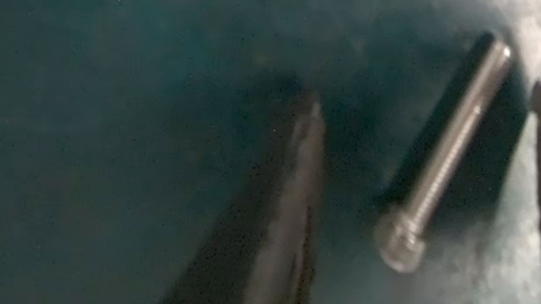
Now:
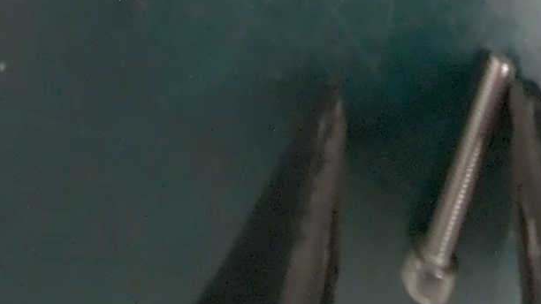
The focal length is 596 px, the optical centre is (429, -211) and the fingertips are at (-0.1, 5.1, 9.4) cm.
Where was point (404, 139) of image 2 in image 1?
[384, 120]
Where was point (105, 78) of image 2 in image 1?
[74, 68]
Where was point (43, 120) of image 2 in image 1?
[1, 116]
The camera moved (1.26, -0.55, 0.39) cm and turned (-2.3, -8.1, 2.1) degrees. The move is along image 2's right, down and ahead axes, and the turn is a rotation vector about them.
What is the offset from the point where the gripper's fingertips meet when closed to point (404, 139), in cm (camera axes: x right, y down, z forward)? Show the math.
Same point in image 1: (384, 120)
Lens distortion: small
Without the rotation = (384, 120) rotated by (2.3, 8.1, -2.1) degrees = (480, 89)
Disparity in x = 480 - 404 = 76 px
Pixels from centre = 480 - 429 = 51 px
Depth = (focal length * move right - pixels from centre * move ahead) / disparity = (596 * 1.26 - 51 * 0.39) / 76 = (750.96 - 19.89) / 76 = 731.07 / 76 = 9.6 cm
Right of the camera ≈ -0.4 cm
Down from the camera ≈ 5.3 cm
Offset = (right, down, depth) - fingertips = (-0.4, 5.3, 9.6) - (-0.1, 5.1, 9.4) = (-0.3, 0.2, 0.2) cm
Would the fingertips close on that exact spot? yes
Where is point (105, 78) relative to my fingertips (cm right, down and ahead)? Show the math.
Same point in image 1: (74, 68)
Lens distortion: small
Without the rotation = (74, 68) rotated by (2.3, 8.1, -2.1) degrees = (194, 32)
Disparity in x = 194 - 105 = 89 px
Pixels from centre = 194 - 429 = -235 px
Depth = (focal length * move right - pixels from centre * move ahead) / disparity = (596 * 1.26 - (-235) * 0.39) / 89 = (750.96 - (-91.65)) / 89 = 842.61 / 89 = 9.5 cm
Right of the camera ≈ -5.1 cm
Down from the camera ≈ 4.3 cm
Offset = (right, down, depth) - fingertips = (-5.1, 4.3, 9.5) - (-0.1, 5.1, 9.4) = (-5.0, -0.8, 0.1) cm
Would the fingertips close on that exact spot? no
